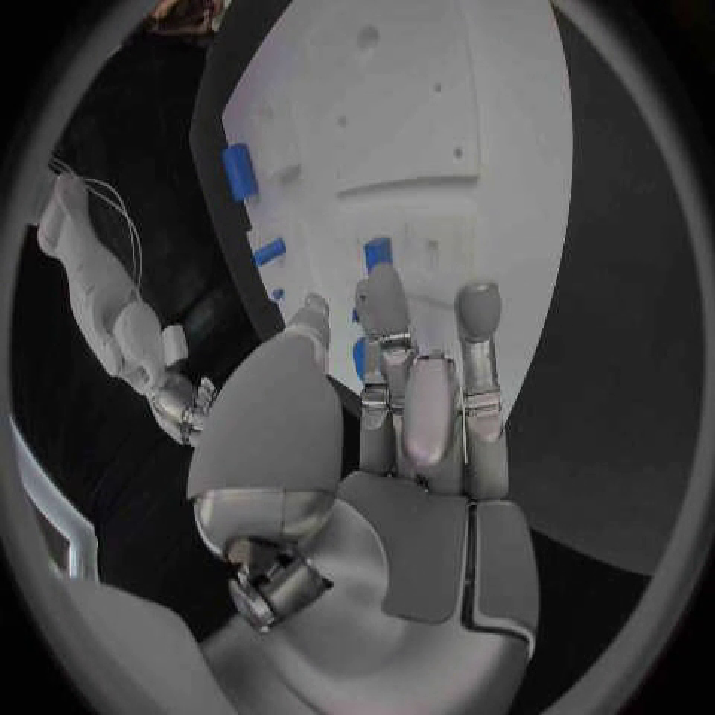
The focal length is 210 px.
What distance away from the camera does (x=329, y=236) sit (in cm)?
17.7

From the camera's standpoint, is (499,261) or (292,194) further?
(292,194)

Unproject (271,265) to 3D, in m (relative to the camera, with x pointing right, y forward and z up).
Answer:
(-0.129, 0.266, 0.105)

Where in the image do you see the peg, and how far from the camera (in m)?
(379,252), 0.126 m

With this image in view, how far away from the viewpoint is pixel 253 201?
0.777 ft

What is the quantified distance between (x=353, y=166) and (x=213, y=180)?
15.90 inches

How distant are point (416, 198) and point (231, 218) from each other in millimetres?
391

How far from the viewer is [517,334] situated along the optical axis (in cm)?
11.3

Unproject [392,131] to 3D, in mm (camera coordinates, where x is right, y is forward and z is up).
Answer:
(18, 93, 108)

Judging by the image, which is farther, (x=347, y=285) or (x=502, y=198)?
(x=347, y=285)

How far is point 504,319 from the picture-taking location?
116 mm

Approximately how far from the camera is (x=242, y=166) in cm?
18.4

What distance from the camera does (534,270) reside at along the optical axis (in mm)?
88

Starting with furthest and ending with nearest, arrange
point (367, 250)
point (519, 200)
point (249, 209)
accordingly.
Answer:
point (249, 209) > point (367, 250) > point (519, 200)

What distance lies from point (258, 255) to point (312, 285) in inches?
2.73

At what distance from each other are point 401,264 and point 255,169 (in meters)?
0.223

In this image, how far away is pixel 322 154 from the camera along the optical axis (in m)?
0.132

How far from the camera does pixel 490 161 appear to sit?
0.074m
